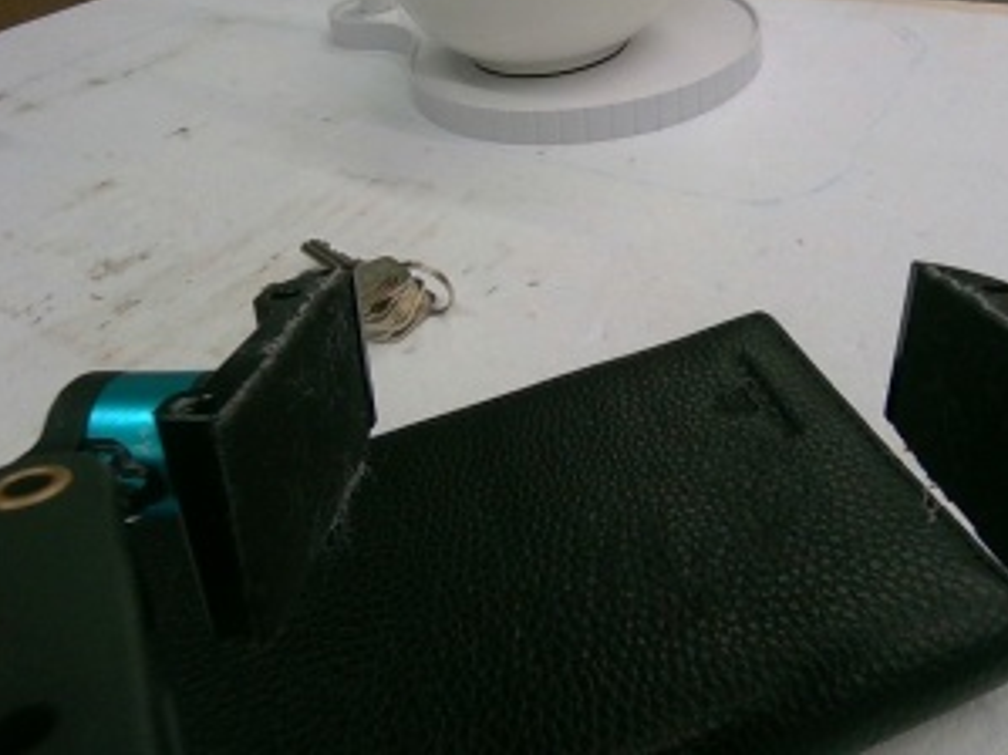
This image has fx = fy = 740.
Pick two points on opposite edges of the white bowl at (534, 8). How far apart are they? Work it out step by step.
True size ≈ 10.7 cm
Edges: (406, 10), (662, 10)
Apparent size = 662 - 406 = 256 px
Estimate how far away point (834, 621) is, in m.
0.122
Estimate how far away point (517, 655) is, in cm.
12.5
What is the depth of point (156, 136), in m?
0.354
